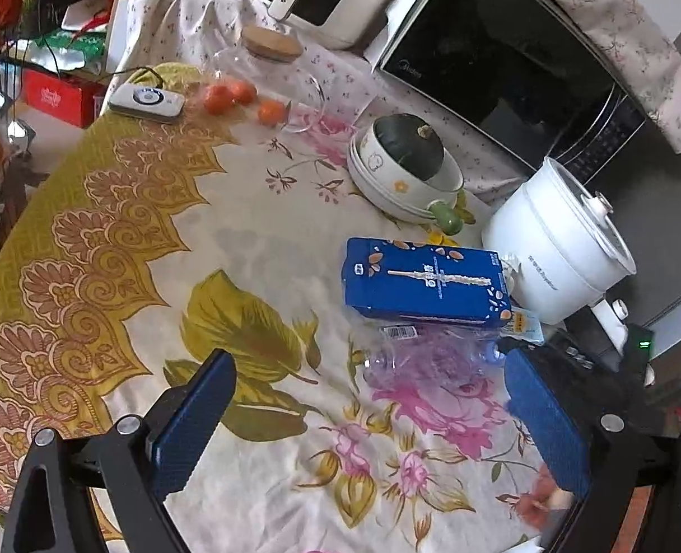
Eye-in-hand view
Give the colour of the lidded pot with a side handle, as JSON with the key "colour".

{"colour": "white"}

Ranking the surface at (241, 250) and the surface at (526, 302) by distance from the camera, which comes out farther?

the surface at (526, 302)

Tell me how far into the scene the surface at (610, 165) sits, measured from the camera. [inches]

approx. 25.7 inches

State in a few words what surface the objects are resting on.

A cloth-covered surface

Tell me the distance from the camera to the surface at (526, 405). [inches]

approx. 3.5 inches

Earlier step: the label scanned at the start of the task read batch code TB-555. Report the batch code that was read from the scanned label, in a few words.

TB-555

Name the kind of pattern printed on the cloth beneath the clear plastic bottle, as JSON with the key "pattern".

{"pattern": "floral"}

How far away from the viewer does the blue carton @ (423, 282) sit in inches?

approx. 13.9 inches

